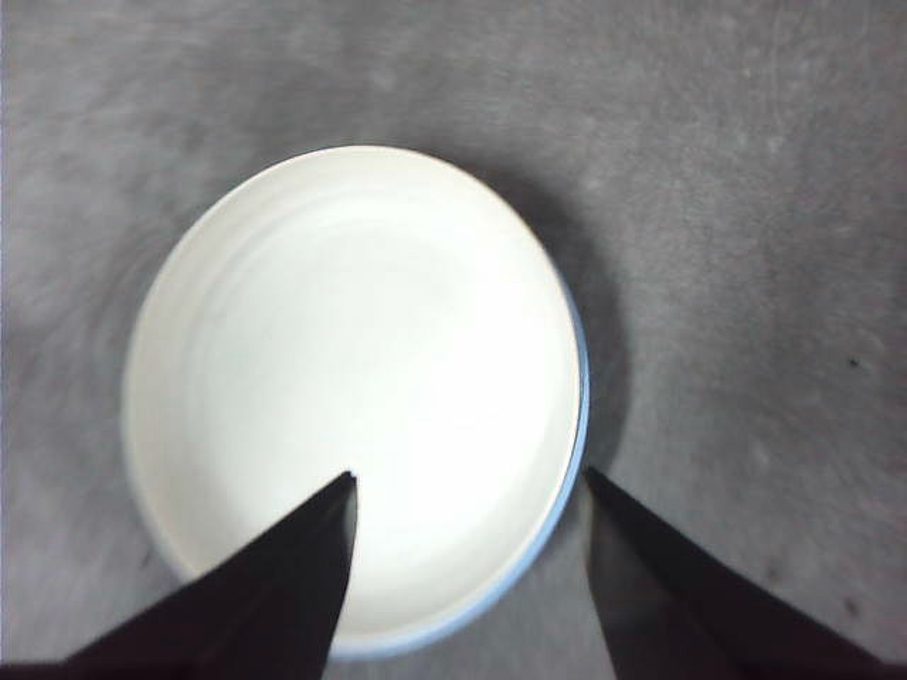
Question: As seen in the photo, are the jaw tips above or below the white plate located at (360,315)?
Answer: Below

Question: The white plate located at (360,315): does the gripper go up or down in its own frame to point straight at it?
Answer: Down

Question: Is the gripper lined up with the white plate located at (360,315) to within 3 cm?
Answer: No

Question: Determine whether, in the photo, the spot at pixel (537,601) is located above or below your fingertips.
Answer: Below

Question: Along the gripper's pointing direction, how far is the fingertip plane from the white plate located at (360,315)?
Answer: 168 mm

